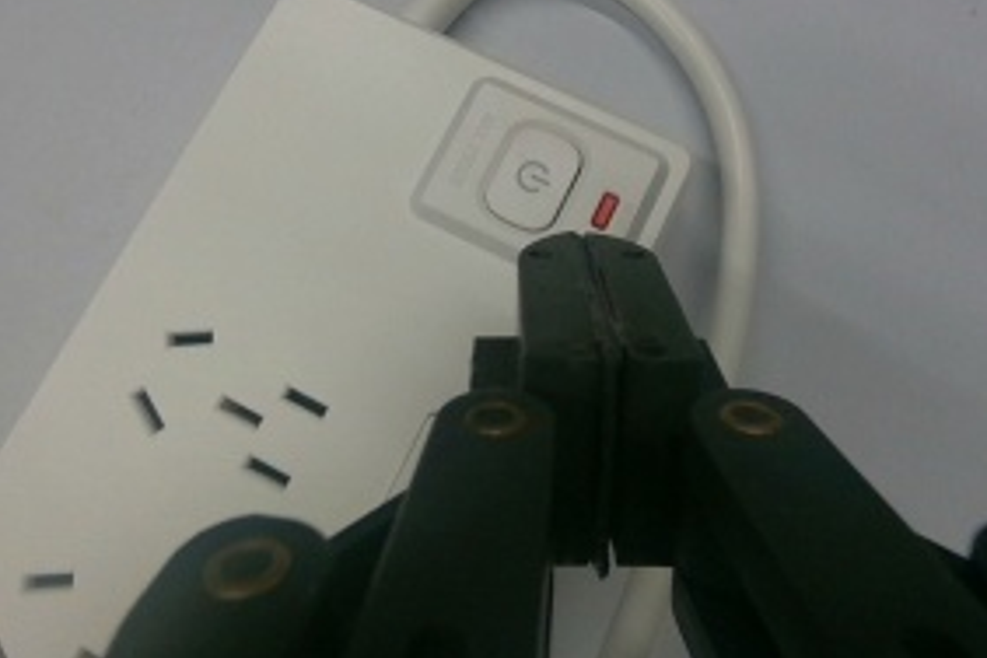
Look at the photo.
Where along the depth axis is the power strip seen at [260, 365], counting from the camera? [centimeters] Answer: About 13.0 cm.
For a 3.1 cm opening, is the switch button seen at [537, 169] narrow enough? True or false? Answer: true
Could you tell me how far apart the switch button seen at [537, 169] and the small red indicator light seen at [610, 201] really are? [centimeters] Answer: Roughly 1.4 cm in a straight line.
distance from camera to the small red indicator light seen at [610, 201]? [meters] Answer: 0.133 m from the camera.
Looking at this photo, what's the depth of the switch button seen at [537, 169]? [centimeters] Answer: It's roughly 13.4 cm from the lens.
